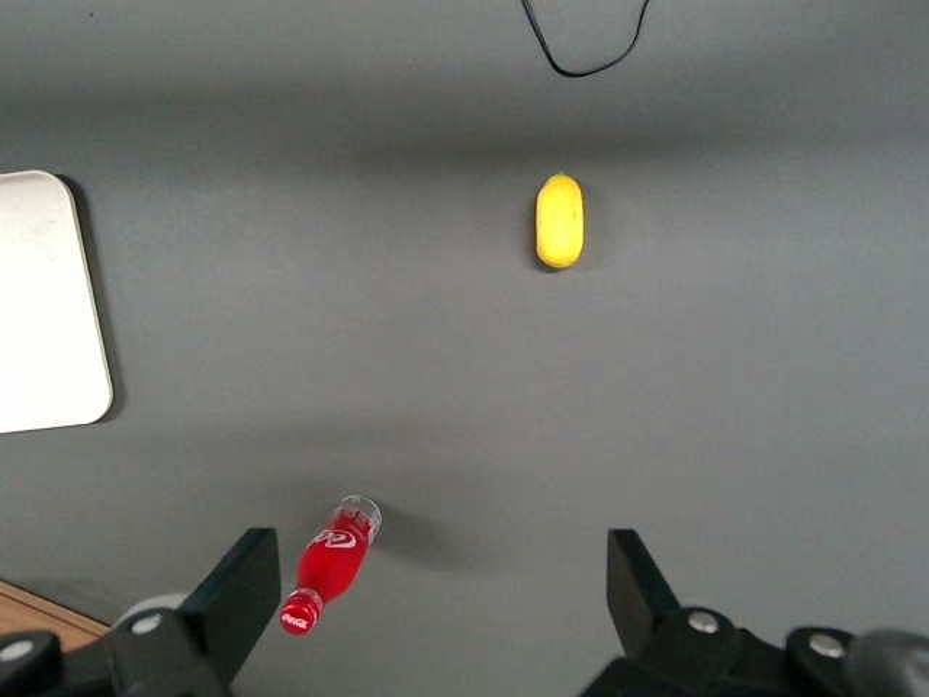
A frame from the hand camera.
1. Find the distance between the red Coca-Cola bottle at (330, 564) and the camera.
Around 49.3 centimetres.
